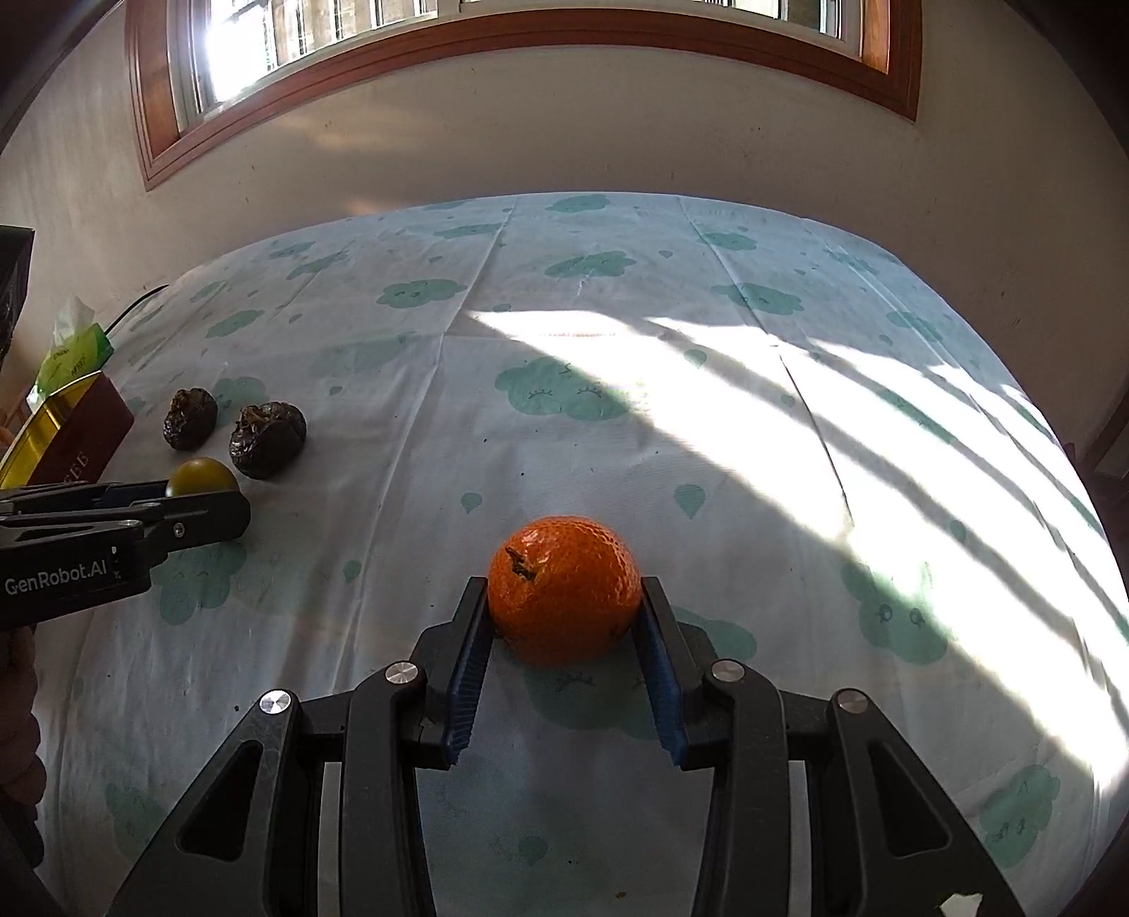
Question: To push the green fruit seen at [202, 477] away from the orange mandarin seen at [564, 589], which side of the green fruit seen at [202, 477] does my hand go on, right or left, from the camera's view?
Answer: right

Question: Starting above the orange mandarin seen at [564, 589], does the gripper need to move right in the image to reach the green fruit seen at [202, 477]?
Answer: no

